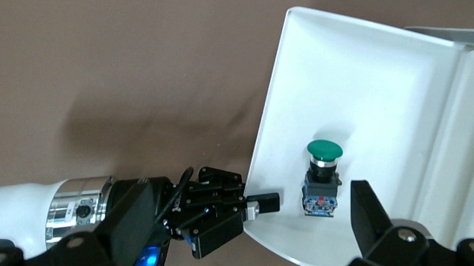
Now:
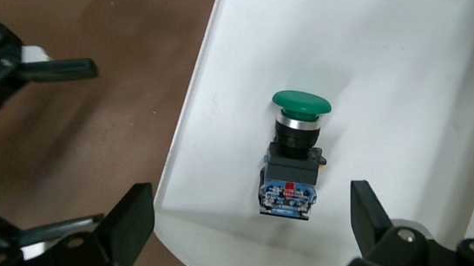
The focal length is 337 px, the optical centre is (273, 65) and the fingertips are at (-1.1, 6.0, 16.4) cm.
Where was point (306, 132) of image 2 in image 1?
[328, 168]
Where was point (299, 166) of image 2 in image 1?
[326, 187]
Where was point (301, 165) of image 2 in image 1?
[327, 186]
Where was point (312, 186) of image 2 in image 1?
[334, 198]
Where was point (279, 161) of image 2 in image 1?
[314, 185]
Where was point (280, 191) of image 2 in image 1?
[316, 202]
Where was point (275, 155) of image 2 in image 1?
[311, 181]
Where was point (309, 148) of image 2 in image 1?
[331, 175]
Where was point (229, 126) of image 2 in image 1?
[281, 163]
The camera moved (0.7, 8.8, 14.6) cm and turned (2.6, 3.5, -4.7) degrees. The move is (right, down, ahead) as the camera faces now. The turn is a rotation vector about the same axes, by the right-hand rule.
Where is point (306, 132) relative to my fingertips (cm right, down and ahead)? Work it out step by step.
Same point in image 1: (328, 168)
Lens distortion: small
Corrected for the turn = (328, 168) rotated by (-2.6, -3.5, 4.7) degrees = (298, 188)
Parallax in y = 188 - 132 = 56 px
Pixels from centre = 188 - 65 = 123 px
Depth = (focal length · move down - pixels from centre · move ahead) / parallax = (337 · 8.8 - 123 · 14.6) / 56 = (2965.6 - 1795.8) / 56 = 1169.8 / 56 = 20.9 cm
Right of the camera = (x - centre x) · depth / focal length = (306 - 273) · 20.9 / 337 = 2.0 cm
Down from the camera = (y - centre y) · depth / focal length = (132 - 65) · 20.9 / 337 = 4.2 cm
Offset = (right, down, depth) - fingertips = (2.0, 4.2, 20.9) - (-1.1, 6.0, 16.4) = (3.1, -1.8, 4.5) cm
If I closed now, would that point be between the fingertips? no
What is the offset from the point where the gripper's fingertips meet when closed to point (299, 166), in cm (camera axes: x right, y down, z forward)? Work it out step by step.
Same point in image 1: (326, 187)
Lens distortion: small
Corrected for the turn = (326, 187) rotated by (-2.6, -3.5, 4.7) degrees = (295, 207)
Parallax in y = 207 - 166 = 41 px
Pixels from centre = 207 - 65 = 142 px
Depth = (focal length · move down - pixels from centre · move ahead) / parallax = (337 · 8.8 - 142 · 14.6) / 41 = (2965.6 - 2073.2) / 41 = 892.4 / 41 = 21.8 cm
Right of the camera = (x - centre x) · depth / focal length = (299 - 273) · 21.8 / 337 = 1.7 cm
Down from the camera = (y - centre y) · depth / focal length = (166 - 65) · 21.8 / 337 = 6.5 cm
Offset = (right, down, depth) - fingertips = (1.7, 6.5, 21.8) - (-1.1, 6.0, 16.4) = (2.8, 0.5, 5.4) cm
If I closed now, would that point be between the fingertips? no
